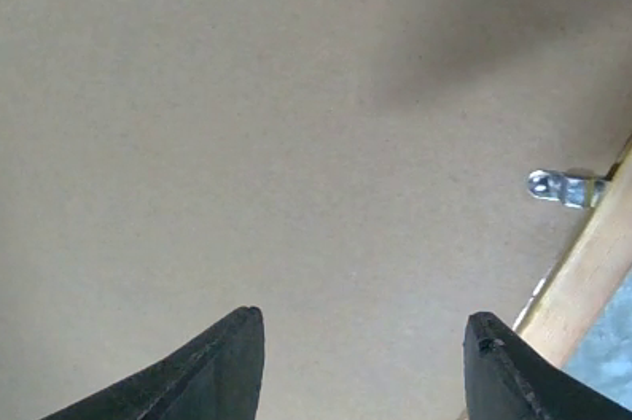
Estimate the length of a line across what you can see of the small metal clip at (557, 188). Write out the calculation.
Actual size: about 1.9 cm
Opposite edges: (527, 187), (601, 191)
Size in pixels = sqrt((601 - 527)^2 + (191 - 187)^2) = 74 px
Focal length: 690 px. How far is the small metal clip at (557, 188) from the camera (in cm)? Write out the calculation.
Distance from the camera = focal length * actual size / size in pixels = 690 * 1.9 / 74 = 17.7 cm
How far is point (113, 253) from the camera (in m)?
0.26
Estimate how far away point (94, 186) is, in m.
0.25
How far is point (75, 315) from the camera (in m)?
0.29
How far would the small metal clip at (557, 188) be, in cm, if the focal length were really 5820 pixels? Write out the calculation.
Distance from the camera = focal length * actual size / size in pixels = 5820 * 1.9 / 74 = 149.4 cm
